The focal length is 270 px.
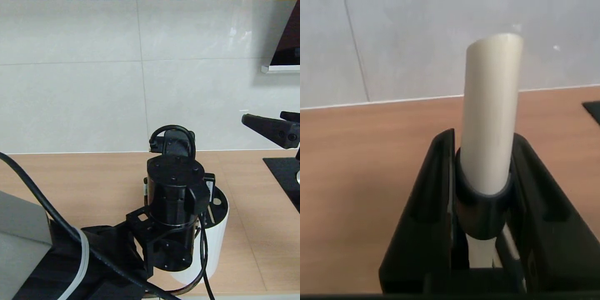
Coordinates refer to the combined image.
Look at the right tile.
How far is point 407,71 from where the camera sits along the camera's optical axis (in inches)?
24.36

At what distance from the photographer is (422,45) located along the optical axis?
0.578 m

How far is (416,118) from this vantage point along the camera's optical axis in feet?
2.002

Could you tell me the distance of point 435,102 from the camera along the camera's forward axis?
2.142ft

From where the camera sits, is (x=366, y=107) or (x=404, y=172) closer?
(x=404, y=172)

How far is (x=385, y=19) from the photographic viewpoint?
20.73 inches

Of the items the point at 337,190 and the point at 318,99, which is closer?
the point at 337,190

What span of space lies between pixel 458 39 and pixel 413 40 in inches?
3.75

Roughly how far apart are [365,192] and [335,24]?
32.3cm

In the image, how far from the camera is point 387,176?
1.611 ft

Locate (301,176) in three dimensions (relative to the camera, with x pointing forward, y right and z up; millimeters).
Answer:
(482, -262, -46)

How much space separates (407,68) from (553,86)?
1.233 ft

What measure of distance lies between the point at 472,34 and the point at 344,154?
0.359m

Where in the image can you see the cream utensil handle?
[489, 125]

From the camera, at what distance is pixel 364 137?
1.850 ft

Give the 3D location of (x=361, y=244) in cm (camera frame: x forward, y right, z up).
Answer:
(39.4, -12.9, -13.7)

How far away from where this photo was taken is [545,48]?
2.019 feet
